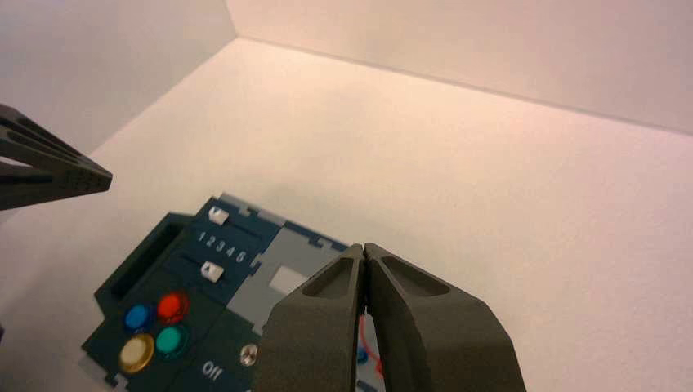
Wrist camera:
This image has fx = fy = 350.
what depth is the red button at
A: 9.3 cm
B: 14.3 cm
C: 33.7 cm
D: 22.0 cm
C
How wide does the hand have to open to take the red button?
A: 1.1 cm
B: 3.0 cm
C: 4.8 cm
D: 1.8 cm
B
